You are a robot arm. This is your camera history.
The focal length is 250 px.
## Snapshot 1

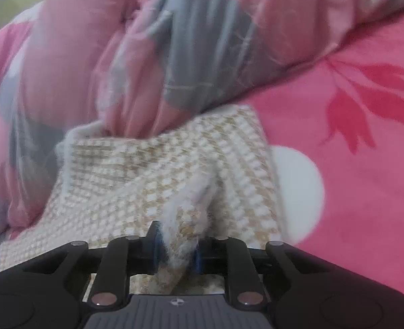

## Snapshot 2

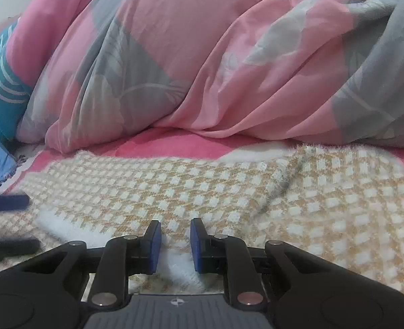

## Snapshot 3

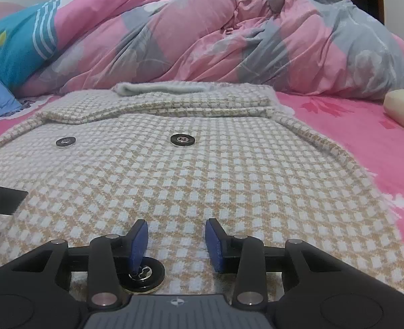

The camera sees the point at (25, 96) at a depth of 0.65 meters.
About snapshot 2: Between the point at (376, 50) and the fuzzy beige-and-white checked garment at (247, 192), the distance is 0.15 meters.
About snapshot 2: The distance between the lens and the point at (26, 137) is 0.48 meters.
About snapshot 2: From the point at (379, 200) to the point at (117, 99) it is 0.29 meters.
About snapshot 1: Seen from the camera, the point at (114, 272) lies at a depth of 0.07 meters.
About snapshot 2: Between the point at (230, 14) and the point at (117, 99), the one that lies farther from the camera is the point at (117, 99).
